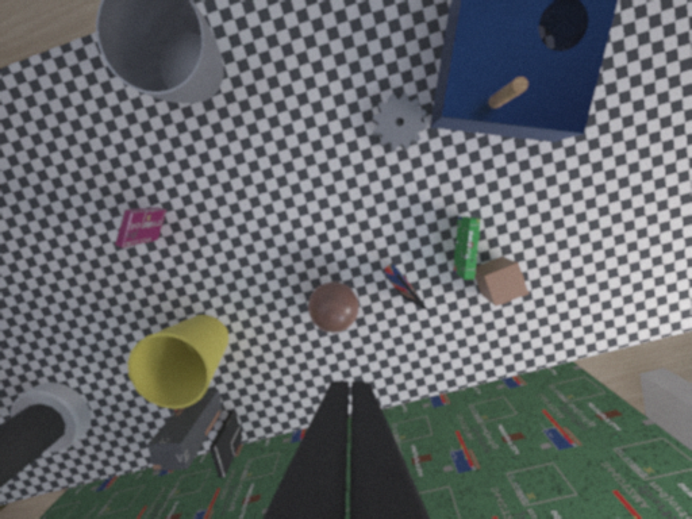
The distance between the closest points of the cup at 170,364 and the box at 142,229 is 0.091 m.
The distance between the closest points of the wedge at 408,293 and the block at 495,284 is 0.070 m.
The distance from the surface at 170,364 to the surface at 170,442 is 0.082 m.
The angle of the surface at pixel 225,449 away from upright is 0 degrees.
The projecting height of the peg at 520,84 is 0.045 m.
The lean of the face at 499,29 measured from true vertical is 90 degrees.
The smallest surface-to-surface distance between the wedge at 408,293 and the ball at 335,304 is 0.041 m.
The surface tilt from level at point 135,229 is 89 degrees.
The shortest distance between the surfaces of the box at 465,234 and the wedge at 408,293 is 0.049 m.
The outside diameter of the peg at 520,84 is 0.012 m.
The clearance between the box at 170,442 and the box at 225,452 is 0.009 m.
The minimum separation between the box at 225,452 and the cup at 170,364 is 0.067 m.
